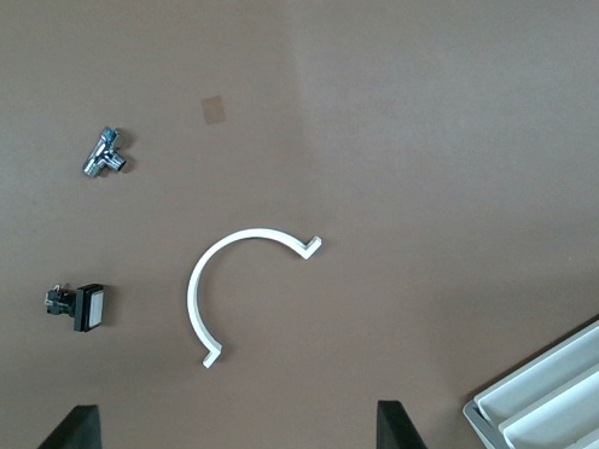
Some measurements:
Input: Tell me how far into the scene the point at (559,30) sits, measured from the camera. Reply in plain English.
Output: Roughly 54.5cm from the viewpoint.
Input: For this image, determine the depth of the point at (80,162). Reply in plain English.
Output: Looks like 51.8cm.
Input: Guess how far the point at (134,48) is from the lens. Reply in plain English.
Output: Close to 51.2cm.
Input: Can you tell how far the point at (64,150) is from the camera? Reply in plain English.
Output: About 51.5cm from the camera.
